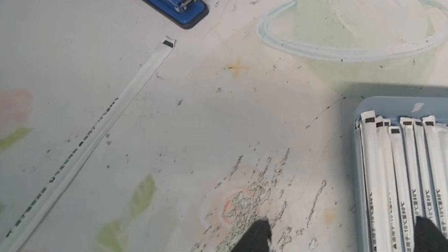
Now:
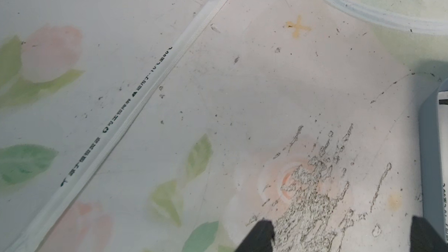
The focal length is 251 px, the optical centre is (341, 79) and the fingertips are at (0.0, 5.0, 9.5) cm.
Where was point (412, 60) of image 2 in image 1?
[343, 86]
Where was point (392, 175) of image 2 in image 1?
[327, 191]
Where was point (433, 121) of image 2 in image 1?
[360, 138]
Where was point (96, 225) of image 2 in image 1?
out of view
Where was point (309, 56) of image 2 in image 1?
[248, 92]
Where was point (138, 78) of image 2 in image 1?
[85, 129]
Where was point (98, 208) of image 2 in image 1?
out of view
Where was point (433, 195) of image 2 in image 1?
[362, 205]
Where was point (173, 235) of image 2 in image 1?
out of view
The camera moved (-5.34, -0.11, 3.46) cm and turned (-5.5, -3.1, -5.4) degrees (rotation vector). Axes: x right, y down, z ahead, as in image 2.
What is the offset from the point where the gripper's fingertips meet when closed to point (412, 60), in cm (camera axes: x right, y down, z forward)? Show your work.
Same point in image 1: (343, 86)
Lens distortion: small
Corrected for the turn = (343, 86) rotated by (5.5, 3.1, 5.4) degrees = (357, 63)
Disparity in x = 357 − 412 = -55 px
Pixels from centre = 357 − 341 = 16 px
Depth = (focal length × move right − pixels from centre × move ahead) / disparity = (251 × (-5.34) − 16 × 3.46) / (-55) = (-1340.34 − 55.36) / (-55) = -1395.7 / (-55) = 25.4 cm
Right of the camera ≈ 7.3 cm
Down from the camera ≈ -1.8 cm
Offset = (right, down, depth) − fingertips = (7.3, -1.8, 25.4) − (0.0, 5.0, 9.5) = (7.3, -6.8, 15.9) cm
Between the fingers? no
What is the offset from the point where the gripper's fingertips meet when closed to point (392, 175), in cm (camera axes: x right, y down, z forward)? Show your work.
Same point in image 1: (327, 191)
Lens distortion: small
Corrected for the turn = (327, 191) rotated by (5.5, 3.1, 5.4) degrees = (332, 162)
Disparity in x = 332 − 392 = -60 px
Pixels from centre = 332 − 341 = -9 px
Depth = (focal length × move right − pixels from centre × move ahead) / disparity = (251 × (-5.34) − (-9) × 3.46) / (-60) = (-1340.34 − (-31.14)) / (-60) = -1309.2 / (-60) = 21.8 cm
Right of the camera ≈ 4.5 cm
Down from the camera ≈ 7.8 cm
Offset = (right, down, depth) − fingertips = (4.5, 7.8, 21.8) − (0.0, 5.0, 9.5) = (4.5, 2.8, 12.3) cm
Between the fingers? no
